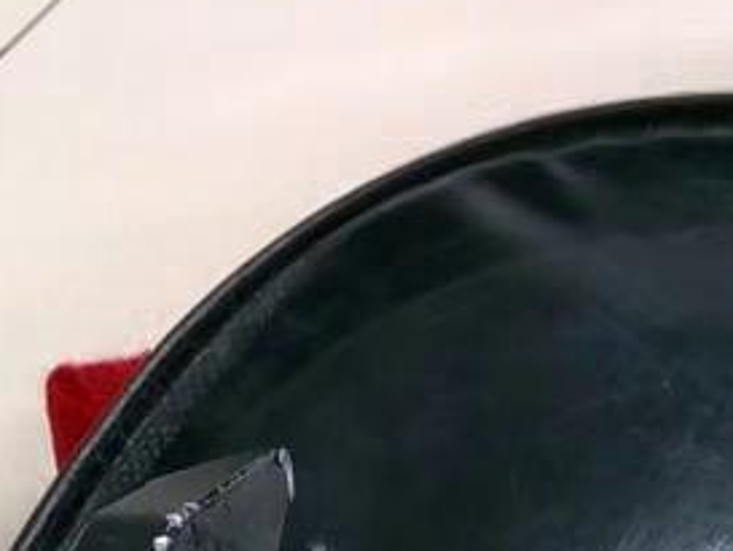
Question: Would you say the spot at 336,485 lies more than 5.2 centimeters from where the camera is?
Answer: yep

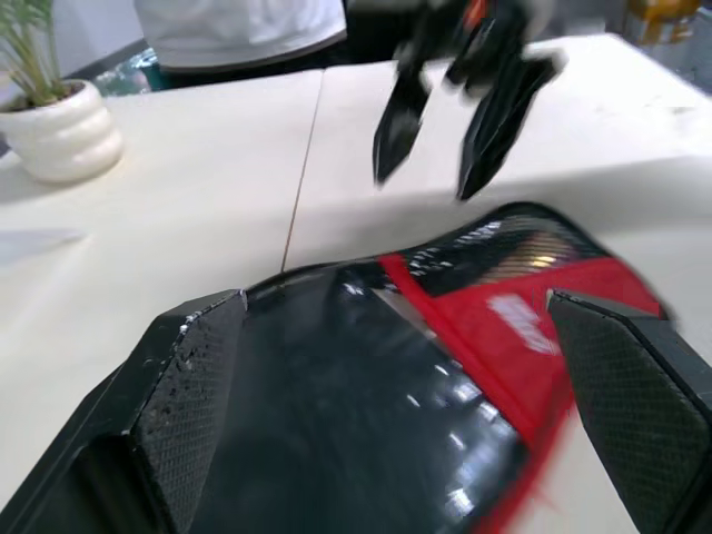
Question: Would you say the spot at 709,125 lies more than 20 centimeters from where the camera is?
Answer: yep

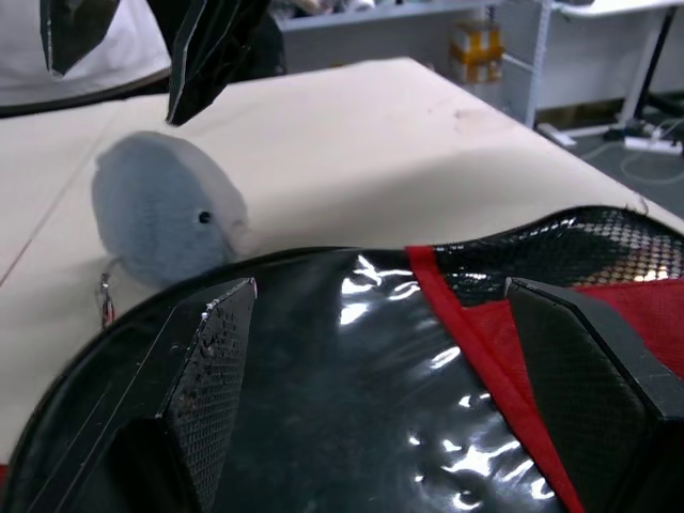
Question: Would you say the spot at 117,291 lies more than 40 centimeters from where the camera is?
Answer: nope

